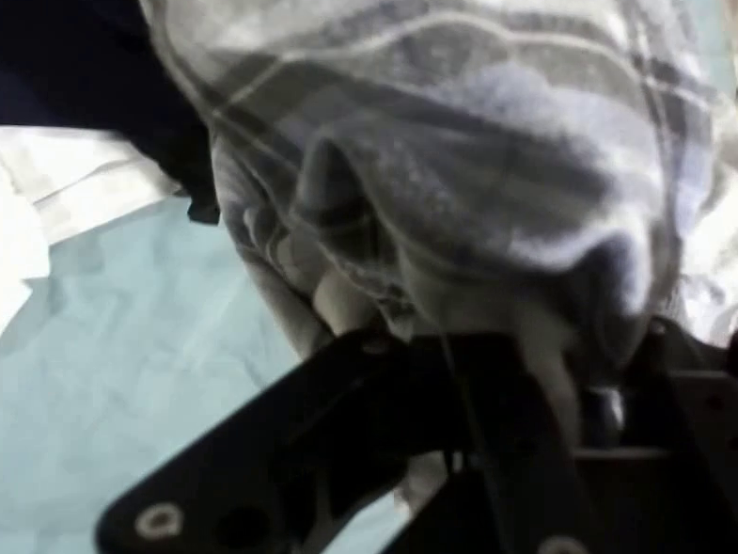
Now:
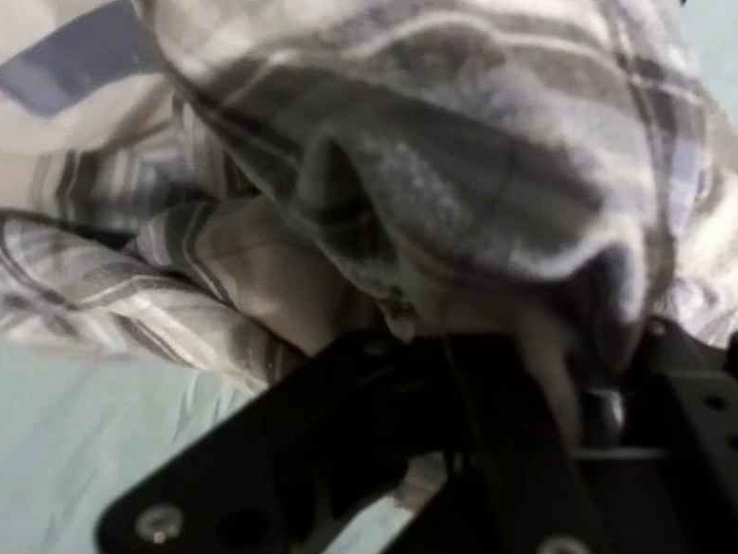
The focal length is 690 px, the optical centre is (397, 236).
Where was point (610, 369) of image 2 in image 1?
on the gripper
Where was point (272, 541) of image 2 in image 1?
on the gripper
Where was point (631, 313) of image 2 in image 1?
moved
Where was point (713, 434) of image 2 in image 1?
on the gripper
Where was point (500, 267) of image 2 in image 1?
moved
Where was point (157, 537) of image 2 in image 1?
on the gripper
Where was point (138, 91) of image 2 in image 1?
out of view
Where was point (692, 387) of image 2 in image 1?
on the gripper
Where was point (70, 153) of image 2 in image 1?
out of view
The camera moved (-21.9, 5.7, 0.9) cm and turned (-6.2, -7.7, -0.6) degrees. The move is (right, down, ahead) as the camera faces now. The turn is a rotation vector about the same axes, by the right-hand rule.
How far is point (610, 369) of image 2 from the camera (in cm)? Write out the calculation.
Match in image 1: it moves with the camera, so can't triangulate
Depth by eye: about 12.0 cm
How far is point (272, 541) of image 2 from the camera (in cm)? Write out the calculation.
Match in image 1: it moves with the camera, so can't triangulate
Depth by eye: about 8.6 cm
